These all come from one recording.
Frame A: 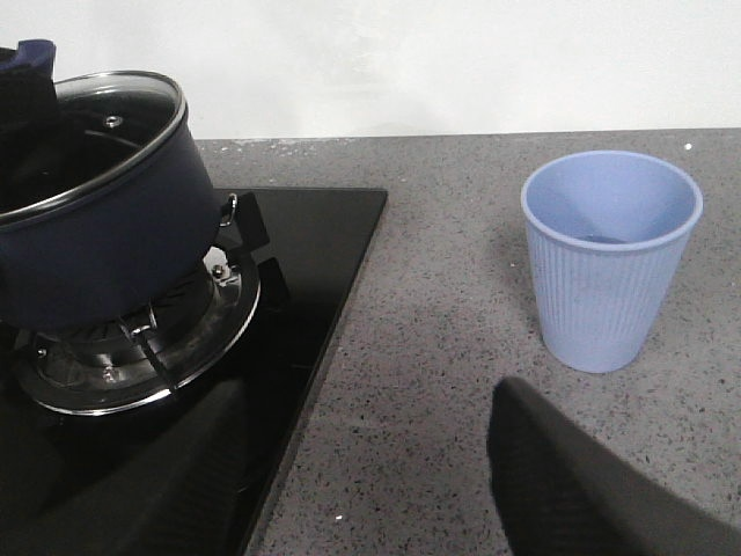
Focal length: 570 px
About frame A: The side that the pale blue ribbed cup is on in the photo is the right.
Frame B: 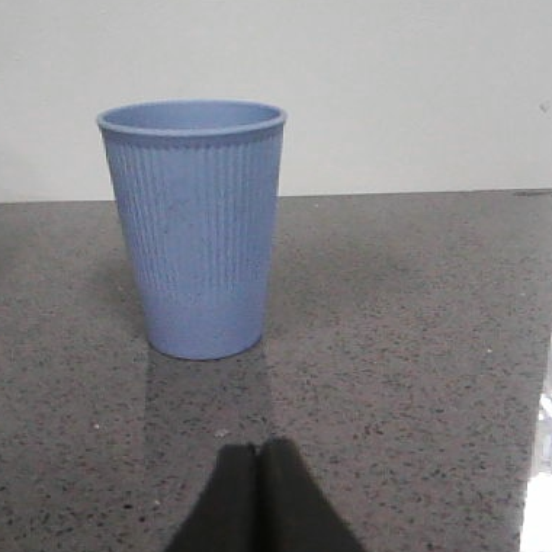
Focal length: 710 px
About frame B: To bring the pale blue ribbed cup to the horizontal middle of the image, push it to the right.
